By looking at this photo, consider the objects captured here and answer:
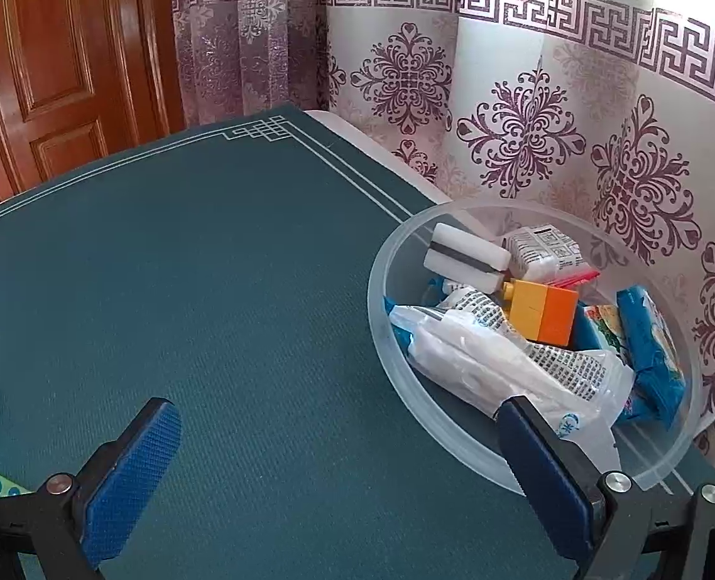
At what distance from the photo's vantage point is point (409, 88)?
0.435 metres

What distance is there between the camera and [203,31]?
40.6 centimetres

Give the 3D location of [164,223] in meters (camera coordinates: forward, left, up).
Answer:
(0.294, 0.161, 0.056)

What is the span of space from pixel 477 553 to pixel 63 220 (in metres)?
0.420

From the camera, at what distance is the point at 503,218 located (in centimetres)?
28.4

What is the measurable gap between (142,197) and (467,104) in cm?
30.4

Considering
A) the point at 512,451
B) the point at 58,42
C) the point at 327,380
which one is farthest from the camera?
the point at 58,42

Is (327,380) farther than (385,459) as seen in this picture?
Yes

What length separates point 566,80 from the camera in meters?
0.270

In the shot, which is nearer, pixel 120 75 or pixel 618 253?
pixel 618 253

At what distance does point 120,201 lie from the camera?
0.316m

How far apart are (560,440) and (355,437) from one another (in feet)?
0.381

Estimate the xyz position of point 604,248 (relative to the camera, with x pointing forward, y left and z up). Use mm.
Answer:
(262, -197, 33)

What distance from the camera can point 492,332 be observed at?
173 mm

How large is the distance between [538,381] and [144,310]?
0.234 metres

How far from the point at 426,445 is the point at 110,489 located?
0.486 ft

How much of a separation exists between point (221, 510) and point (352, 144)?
0.373 m

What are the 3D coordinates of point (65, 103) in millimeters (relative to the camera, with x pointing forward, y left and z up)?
(629, 673, 436)

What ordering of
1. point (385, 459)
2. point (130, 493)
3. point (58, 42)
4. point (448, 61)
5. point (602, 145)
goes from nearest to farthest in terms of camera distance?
point (130, 493) < point (385, 459) < point (602, 145) < point (448, 61) < point (58, 42)

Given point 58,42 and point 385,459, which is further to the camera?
point 58,42

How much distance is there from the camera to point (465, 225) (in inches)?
10.83

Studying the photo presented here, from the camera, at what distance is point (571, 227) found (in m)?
0.274

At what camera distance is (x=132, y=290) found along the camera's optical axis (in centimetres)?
23.9
